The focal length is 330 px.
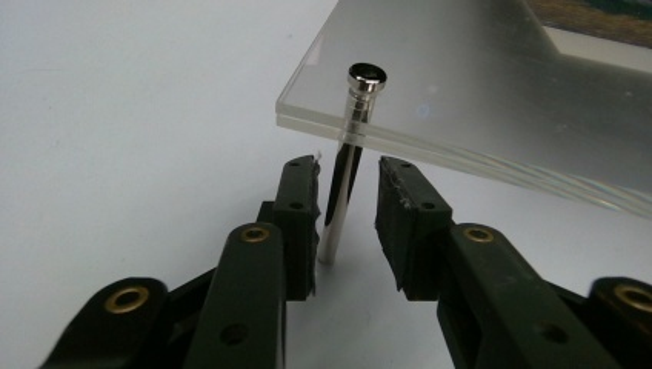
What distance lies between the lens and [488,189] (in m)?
0.140

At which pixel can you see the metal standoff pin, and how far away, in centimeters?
(343, 180), 9.1 centimeters

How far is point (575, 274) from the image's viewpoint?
0.408 ft

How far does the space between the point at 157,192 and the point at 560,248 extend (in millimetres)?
157

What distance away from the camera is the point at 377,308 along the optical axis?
0.111 metres

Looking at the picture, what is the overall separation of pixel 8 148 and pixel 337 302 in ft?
0.459

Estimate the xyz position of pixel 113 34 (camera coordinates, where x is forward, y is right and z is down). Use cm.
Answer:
(17.2, -11.1, -7.8)

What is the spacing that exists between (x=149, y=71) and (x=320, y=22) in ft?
0.323

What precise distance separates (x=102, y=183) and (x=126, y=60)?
7.3cm

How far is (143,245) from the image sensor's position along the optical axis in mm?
114

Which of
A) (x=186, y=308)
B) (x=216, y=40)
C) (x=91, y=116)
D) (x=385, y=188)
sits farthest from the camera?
(x=216, y=40)

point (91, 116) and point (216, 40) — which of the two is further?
point (216, 40)

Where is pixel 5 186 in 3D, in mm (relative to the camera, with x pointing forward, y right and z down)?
(121, -117, 1)

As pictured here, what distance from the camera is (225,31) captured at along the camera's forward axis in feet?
0.600

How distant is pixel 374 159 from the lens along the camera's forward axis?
0.141m

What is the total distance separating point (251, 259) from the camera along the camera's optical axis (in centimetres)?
6.2

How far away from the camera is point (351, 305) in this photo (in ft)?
0.362

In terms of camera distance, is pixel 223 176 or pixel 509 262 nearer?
pixel 509 262
